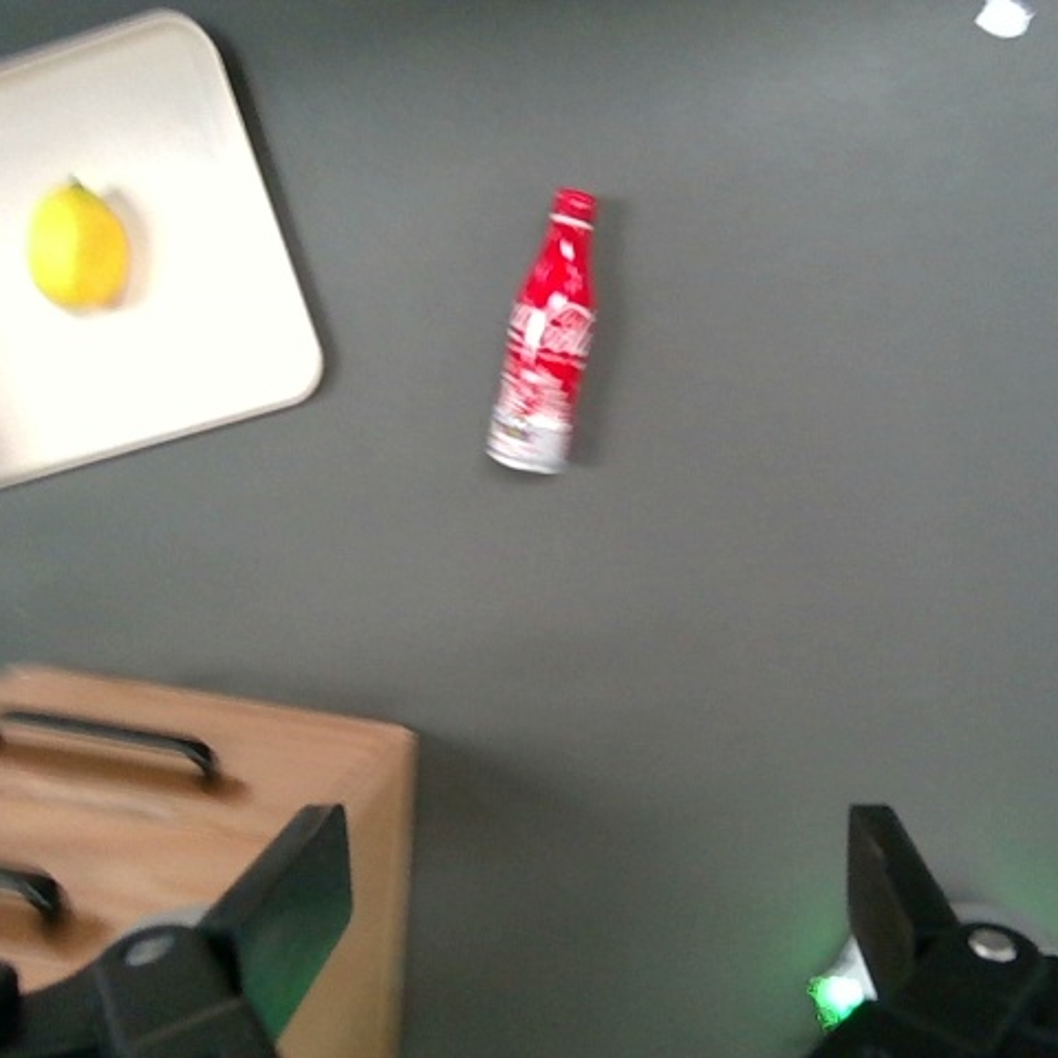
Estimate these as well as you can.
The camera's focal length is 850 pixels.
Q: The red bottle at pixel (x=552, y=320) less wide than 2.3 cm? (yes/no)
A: No.
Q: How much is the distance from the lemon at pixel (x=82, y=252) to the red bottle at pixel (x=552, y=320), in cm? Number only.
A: 32.1
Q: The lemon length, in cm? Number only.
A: 8.4
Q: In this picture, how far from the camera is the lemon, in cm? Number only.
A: 56.6
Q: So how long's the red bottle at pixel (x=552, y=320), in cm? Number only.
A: 18.8
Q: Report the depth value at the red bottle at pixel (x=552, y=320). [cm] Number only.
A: 56.1
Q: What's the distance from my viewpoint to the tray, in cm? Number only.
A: 58.6
